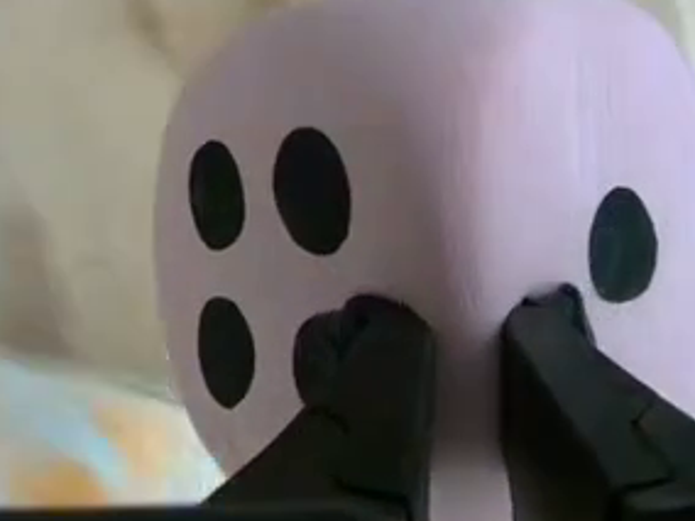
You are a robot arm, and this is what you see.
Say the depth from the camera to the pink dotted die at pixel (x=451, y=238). approximately 10.0 centimeters
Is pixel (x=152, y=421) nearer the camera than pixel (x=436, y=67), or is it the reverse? pixel (x=436, y=67)
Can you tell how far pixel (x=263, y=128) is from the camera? approximately 12.7 centimeters
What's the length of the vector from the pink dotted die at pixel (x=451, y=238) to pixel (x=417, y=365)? approximately 2.1 centimeters
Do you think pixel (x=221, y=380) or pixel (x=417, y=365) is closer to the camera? pixel (x=417, y=365)
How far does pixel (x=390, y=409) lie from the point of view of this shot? approximately 7.4 centimeters
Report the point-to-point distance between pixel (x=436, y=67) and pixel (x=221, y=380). approximately 7.1 centimeters
